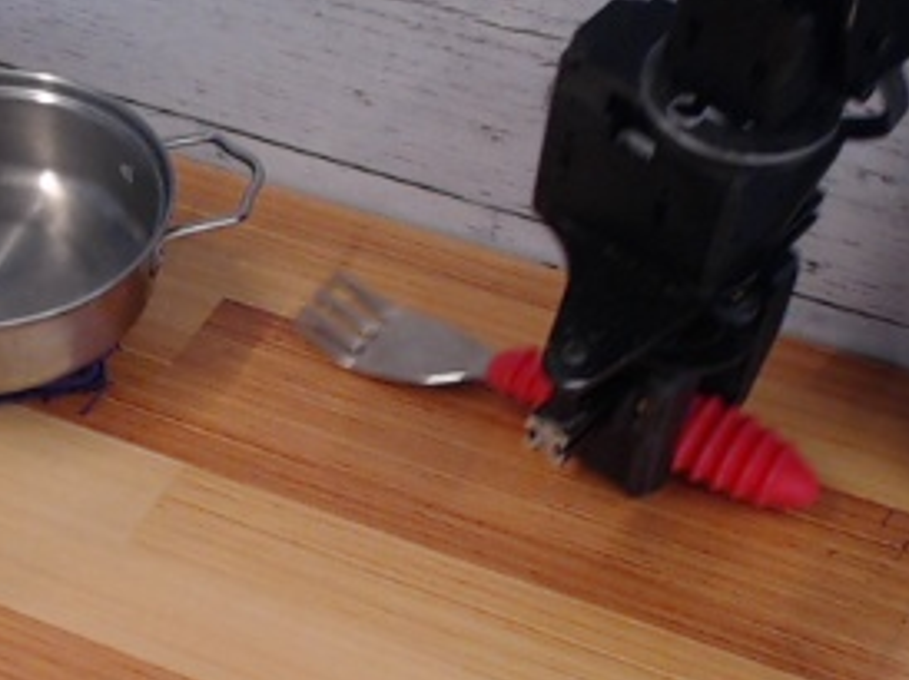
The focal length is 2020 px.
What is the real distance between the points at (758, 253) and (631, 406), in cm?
4.2
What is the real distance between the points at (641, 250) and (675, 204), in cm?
1.8
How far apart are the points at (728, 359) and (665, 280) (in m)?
0.055
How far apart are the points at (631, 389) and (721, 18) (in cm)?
8.8
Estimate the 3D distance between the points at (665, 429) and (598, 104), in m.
0.076
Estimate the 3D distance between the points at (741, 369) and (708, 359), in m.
0.009
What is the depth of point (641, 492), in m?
0.468
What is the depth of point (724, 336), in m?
0.474
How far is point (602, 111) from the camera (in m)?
0.412
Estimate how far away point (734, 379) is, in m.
0.481
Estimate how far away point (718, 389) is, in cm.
48.7
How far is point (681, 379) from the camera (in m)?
0.436
